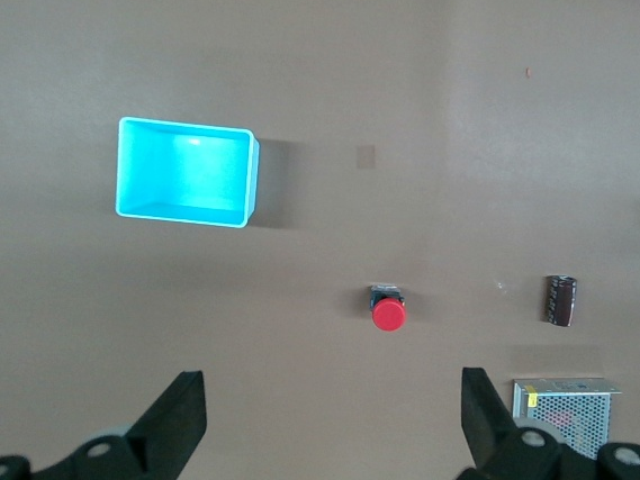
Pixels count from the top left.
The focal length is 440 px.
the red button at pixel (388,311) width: 0.037 metres
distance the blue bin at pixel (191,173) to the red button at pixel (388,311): 0.298 metres
